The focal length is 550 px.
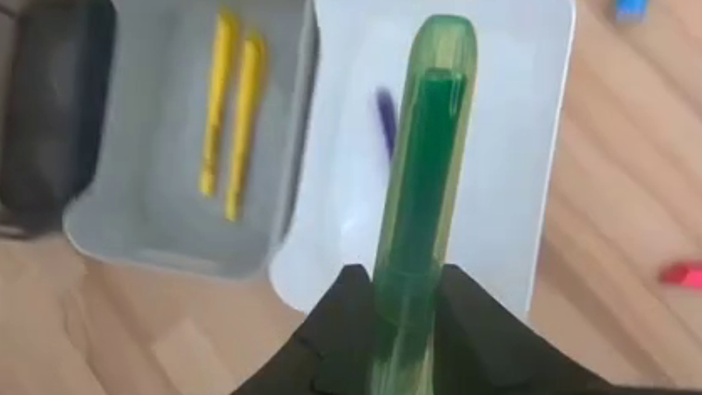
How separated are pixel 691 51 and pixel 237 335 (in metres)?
0.35

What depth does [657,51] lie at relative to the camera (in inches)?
13.49

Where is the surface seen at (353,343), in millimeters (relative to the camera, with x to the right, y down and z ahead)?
(0, 19, 72)

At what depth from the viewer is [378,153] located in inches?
14.62

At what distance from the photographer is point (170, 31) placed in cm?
40.3

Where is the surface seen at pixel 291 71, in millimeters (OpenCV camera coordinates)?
(-43, -90, 388)

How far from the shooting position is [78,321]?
41.8cm

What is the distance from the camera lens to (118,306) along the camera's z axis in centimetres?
41.1

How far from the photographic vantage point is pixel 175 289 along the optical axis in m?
0.40

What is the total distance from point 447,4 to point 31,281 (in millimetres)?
379

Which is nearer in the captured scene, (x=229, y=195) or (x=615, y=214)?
(x=615, y=214)

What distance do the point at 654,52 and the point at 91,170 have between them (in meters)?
0.37

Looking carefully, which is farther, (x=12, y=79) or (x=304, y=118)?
(x=12, y=79)

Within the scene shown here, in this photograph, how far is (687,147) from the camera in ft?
1.10

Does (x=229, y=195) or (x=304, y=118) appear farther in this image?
(x=229, y=195)

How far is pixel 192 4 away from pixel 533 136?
260 millimetres

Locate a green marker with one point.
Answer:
(415,195)

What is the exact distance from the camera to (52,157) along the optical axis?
0.42m
